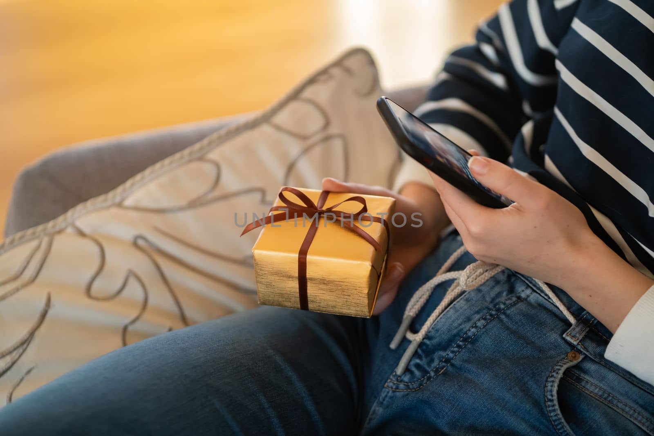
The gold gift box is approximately 11 centimetres in width.
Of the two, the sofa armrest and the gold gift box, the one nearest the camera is the gold gift box.
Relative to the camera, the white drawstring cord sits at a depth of 63 centimetres.
